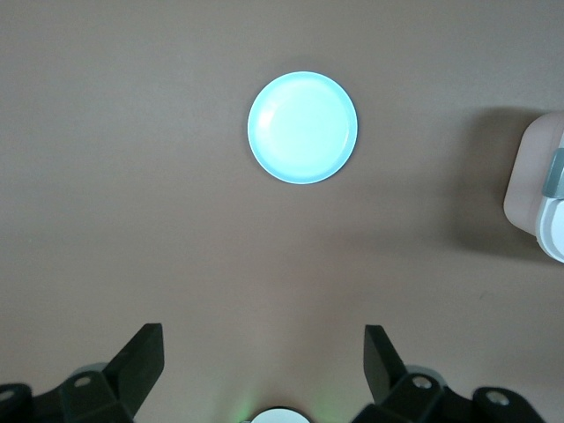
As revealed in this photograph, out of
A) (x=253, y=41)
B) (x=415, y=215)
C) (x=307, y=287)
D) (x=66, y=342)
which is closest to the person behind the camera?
(x=253, y=41)

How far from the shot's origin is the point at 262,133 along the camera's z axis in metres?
0.588

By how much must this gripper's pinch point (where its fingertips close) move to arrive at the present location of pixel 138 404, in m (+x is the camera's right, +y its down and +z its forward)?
(-0.044, 0.008, -0.038)

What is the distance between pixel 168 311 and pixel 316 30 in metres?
0.586

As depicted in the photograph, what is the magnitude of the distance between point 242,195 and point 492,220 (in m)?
0.452

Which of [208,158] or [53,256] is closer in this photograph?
[208,158]

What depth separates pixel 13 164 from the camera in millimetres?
633

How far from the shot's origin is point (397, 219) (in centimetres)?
61.9

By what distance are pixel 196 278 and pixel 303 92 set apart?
15.65 inches

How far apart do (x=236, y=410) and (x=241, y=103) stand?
0.623m

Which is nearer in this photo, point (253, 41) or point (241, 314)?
point (253, 41)

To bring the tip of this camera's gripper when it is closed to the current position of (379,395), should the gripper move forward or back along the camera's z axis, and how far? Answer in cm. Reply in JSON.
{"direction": "back", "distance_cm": 3.8}

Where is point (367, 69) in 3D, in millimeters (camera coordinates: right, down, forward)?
(139, -244, 568)

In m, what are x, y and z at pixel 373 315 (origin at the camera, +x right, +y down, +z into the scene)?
(0.171, 0.195, 0.660)

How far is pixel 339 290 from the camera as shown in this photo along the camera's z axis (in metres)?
0.653

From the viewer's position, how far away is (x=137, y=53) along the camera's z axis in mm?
581

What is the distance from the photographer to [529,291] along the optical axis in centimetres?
63.4

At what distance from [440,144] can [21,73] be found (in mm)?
743

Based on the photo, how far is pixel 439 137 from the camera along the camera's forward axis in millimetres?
585

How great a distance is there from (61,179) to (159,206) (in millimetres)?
193

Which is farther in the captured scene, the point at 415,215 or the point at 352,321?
the point at 352,321

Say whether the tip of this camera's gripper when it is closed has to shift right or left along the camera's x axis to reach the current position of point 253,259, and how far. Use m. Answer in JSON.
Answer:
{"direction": "left", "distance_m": 0.049}

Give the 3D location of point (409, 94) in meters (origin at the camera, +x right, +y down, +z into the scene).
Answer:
(0.210, -0.203, 0.572)

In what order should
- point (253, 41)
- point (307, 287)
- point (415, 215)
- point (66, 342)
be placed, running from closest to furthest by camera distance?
point (253, 41), point (415, 215), point (307, 287), point (66, 342)

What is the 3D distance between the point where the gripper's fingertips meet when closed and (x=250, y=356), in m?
0.577

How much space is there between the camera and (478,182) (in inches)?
23.53

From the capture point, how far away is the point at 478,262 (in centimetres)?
62.8
